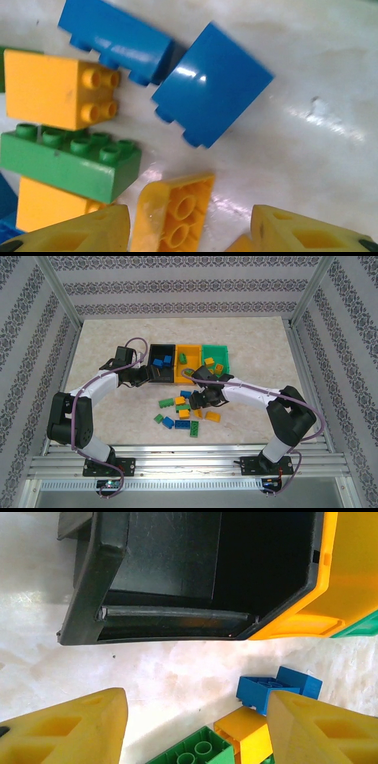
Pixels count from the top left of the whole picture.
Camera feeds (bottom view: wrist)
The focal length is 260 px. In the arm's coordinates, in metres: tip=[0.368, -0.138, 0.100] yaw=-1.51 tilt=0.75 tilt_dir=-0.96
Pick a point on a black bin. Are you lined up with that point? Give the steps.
Black bin: pixel (94, 579)
Where the gripper would land if it went straight down: (111, 653)
Error right in the image ≈ -0.029 m
Error up in the image ≈ 0.045 m
Image right, in the arm's axes = (cos(yaw), sin(yaw)) = (cos(-1.51), sin(-1.51)) = (0.061, -0.998)
Image up, in the arm's axes = (-sin(yaw), cos(yaw)) = (0.998, 0.061)
Move = error right × image right + error up × image up = -0.029 × (0.061, -0.998) + 0.045 × (0.998, 0.061) = (0.043, 0.032) m
Target = tip + move = (0.368, -0.138) + (0.043, 0.032) = (0.411, -0.106) m
Length of the move = √(0.043² + 0.032²) = 0.054 m
Lined up (within 0.02 m)? 0.054 ≥ 0.02, so no
